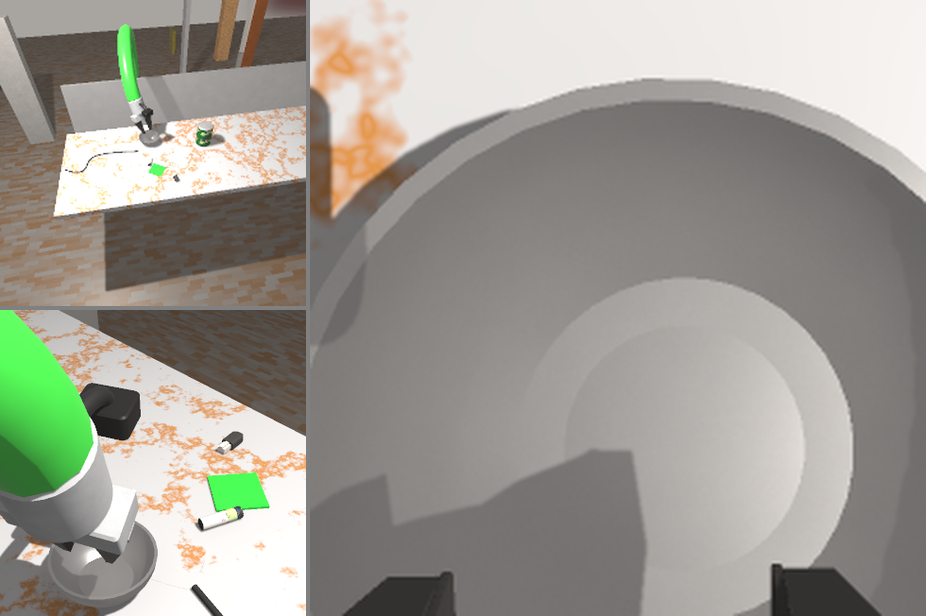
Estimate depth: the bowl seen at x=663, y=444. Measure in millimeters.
172
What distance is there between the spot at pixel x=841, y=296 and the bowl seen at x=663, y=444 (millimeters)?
38
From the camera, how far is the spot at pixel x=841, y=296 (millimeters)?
163
